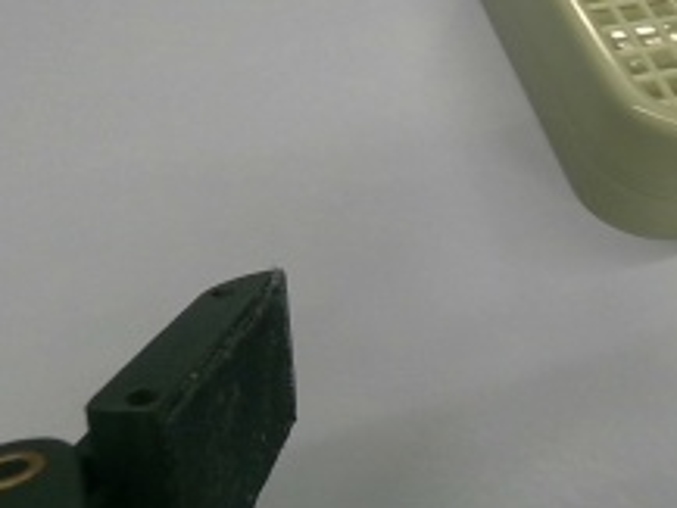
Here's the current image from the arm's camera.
Can you tell how much farther the camera is from pixel [547, 266] than from pixel [241, 313]? 6.1 centimetres
Can you tell how much farther the camera is from pixel [410, 123] than from pixel [366, 419]? 4.5 centimetres
Can you tell how much farther the camera is from pixel [397, 141] than from pixel [584, 144]? 2.4 centimetres
Looking at this photo, what's the depth of pixel [54, 260]? 16.2 centimetres
Taking depth into account, what's the distance between pixel [397, 141] and pixel [584, 144]? 4.8 centimetres
Find the distance between pixel [54, 260] and pixel [366, 419]. 7.9 centimetres
What's the as-the-crow-flies distance from pixel [241, 313] to pixel [410, 123]? 10.4 centimetres
